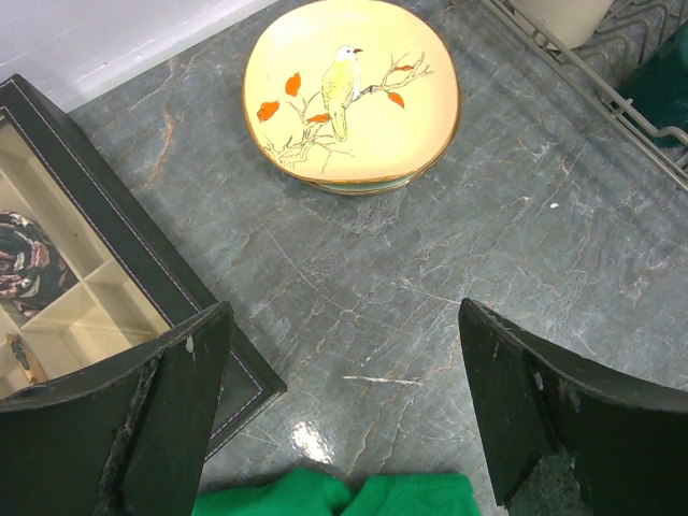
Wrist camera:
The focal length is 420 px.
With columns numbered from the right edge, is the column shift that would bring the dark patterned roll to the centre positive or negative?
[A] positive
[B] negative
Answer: [B]
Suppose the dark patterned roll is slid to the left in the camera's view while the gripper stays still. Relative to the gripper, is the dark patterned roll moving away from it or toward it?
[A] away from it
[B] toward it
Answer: [A]
